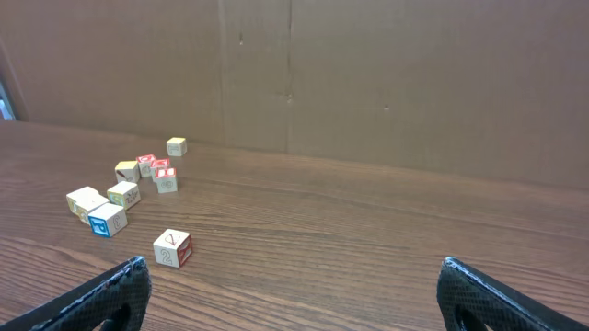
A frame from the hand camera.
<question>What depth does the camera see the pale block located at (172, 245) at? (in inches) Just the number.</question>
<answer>13.2</answer>
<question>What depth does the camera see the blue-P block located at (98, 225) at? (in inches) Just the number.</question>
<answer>15.1</answer>
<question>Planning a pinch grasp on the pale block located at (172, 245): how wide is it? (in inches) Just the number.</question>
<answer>1.7</answer>
